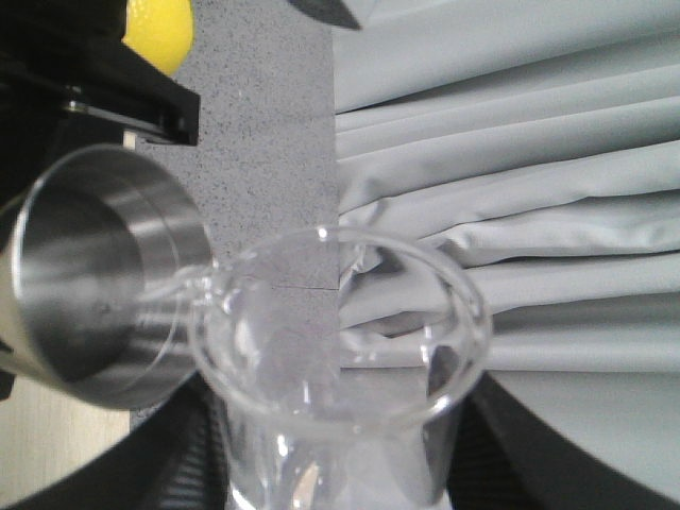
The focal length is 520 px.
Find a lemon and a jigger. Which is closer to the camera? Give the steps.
Lemon: at (159, 32), depth ≈ 21.7 cm
Jigger: at (107, 225), depth ≈ 10.5 cm
Compare the depths: 10.5 < 21.7
Closer to the camera: jigger
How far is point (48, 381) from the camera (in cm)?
8.9
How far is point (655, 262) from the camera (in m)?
0.458
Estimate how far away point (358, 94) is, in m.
0.602
